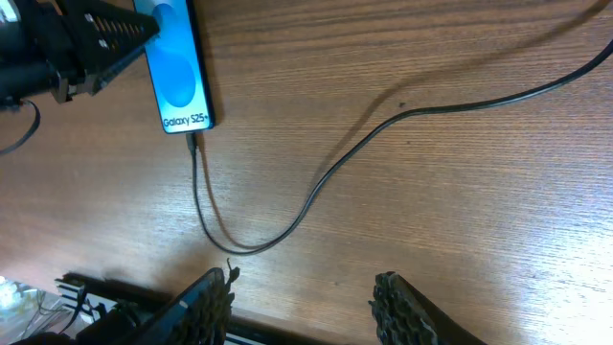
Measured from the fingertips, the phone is 12.3 in away.
